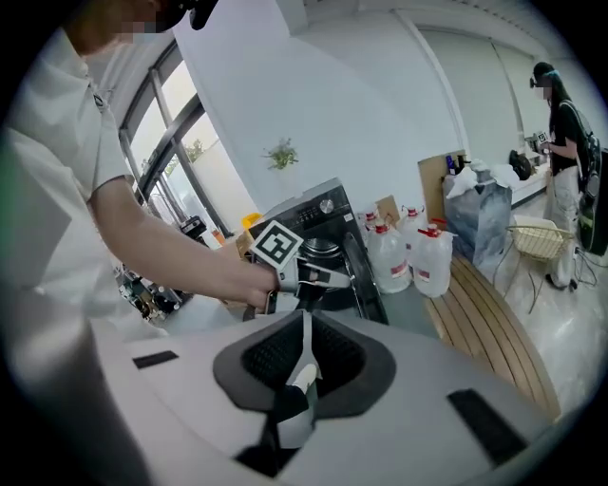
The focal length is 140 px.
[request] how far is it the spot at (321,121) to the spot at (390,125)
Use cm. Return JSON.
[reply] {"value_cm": 61.4}
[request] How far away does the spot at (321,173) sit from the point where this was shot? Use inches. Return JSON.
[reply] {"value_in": 49.3}
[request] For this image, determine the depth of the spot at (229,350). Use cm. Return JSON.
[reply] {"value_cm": 5.5}
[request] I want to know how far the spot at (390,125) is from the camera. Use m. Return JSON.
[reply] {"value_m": 0.945}
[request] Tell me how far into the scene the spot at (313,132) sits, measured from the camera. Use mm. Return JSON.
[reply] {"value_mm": 1088}
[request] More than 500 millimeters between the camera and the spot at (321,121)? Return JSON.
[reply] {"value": true}
